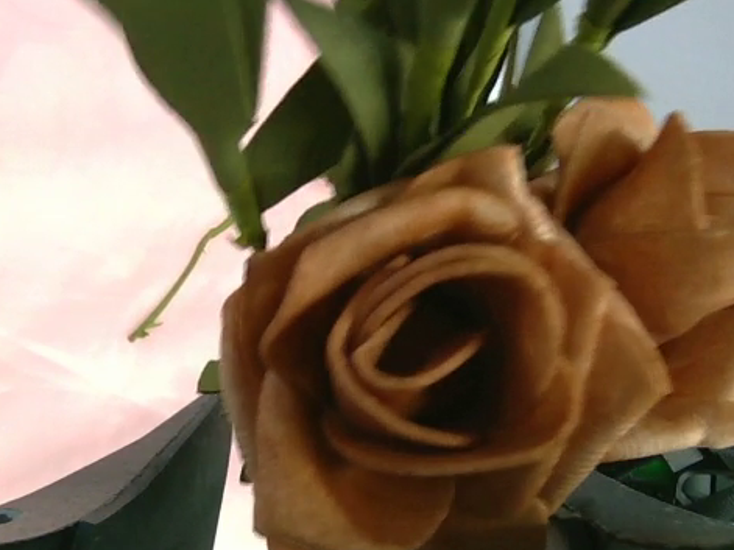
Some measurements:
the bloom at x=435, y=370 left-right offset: Right 13 mm.
